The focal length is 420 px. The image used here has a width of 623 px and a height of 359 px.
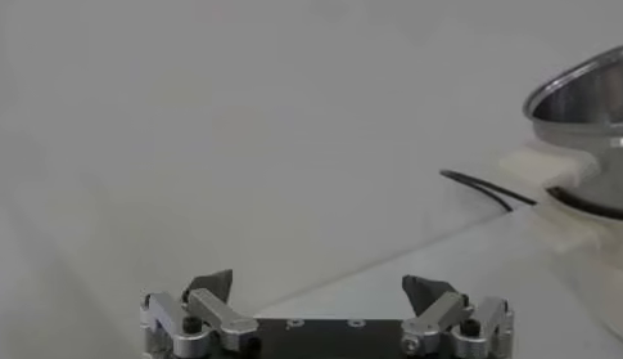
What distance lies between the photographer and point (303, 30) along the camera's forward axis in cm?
61.0

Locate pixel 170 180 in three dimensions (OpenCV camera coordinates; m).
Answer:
(-0.221, 0.002, 0.651)

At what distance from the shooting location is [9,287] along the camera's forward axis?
673mm

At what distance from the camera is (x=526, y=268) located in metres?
0.562

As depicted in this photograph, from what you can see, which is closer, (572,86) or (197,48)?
(572,86)

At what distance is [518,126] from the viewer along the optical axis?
2.195ft

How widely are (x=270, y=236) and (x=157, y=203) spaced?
18.7 cm

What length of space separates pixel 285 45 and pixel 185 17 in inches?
5.81

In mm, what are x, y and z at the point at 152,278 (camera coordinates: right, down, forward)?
(-265, 164, 690)

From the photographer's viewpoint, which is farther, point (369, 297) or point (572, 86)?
point (369, 297)

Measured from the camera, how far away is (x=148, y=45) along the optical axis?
0.598 metres

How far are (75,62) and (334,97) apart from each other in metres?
0.382

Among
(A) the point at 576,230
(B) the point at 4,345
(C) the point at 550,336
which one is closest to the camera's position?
(A) the point at 576,230

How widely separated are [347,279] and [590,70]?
0.439 metres

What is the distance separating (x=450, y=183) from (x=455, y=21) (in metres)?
0.246

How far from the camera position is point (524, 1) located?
2.026 feet

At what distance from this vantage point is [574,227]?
35.6cm

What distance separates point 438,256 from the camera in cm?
66.9

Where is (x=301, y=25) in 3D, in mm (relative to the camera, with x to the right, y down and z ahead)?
(-15, -222, 608)

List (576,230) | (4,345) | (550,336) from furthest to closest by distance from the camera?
(4,345)
(550,336)
(576,230)

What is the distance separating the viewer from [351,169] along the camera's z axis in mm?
670

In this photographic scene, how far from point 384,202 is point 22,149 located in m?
0.566

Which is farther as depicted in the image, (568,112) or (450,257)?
(450,257)
